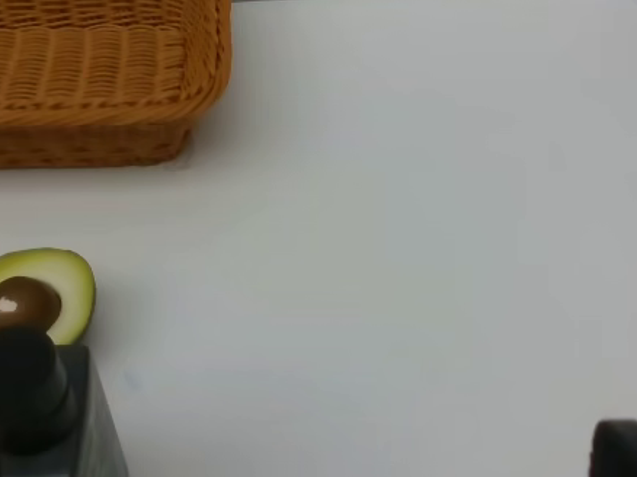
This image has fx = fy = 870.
The camera's distance to the tan basket @ (7, 54) is greater than its distance to the green bottle @ (54, 467) by 32cm.
From the camera's viewpoint, the closer of the spot at pixel (82, 57) and the spot at pixel (122, 304) is the spot at pixel (122, 304).
Comparing the spot at pixel (413, 362) with the spot at pixel (402, 10), the nearer to the camera is the spot at pixel (413, 362).
The spot at pixel (518, 247) has a depth from the camera of 51cm.
The range from the camera to the spot at pixel (486, 207) is 53cm.
The z-distance from the camera to the spot at pixel (527, 288) is 49cm.
The distance from the tan basket @ (7, 54) to the spot at pixel (122, 304) is 25cm.
